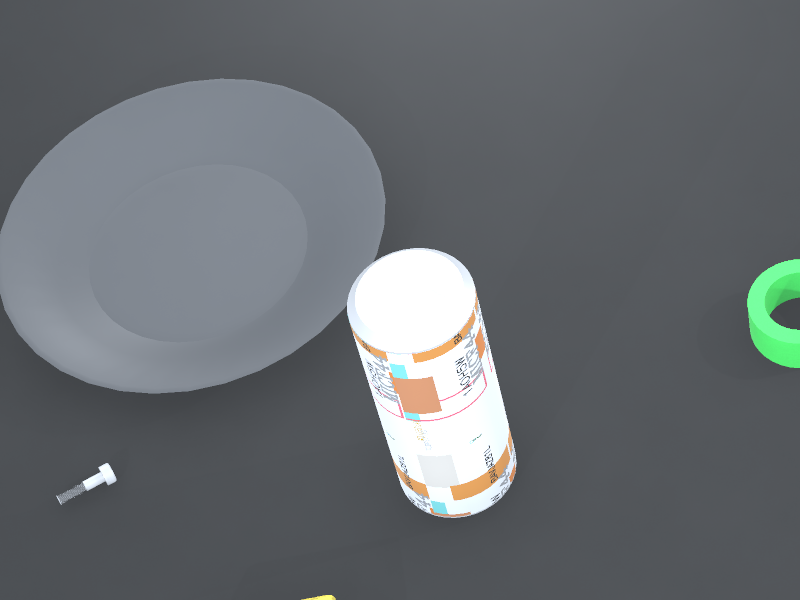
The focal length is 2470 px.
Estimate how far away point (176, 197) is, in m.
1.226
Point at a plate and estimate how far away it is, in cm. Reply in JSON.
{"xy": [190, 235], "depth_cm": 120.9}
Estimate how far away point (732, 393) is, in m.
1.105
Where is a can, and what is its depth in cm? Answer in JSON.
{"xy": [433, 380], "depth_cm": 100.3}
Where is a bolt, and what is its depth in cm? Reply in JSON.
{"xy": [90, 483], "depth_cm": 112.7}
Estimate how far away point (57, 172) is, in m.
1.230
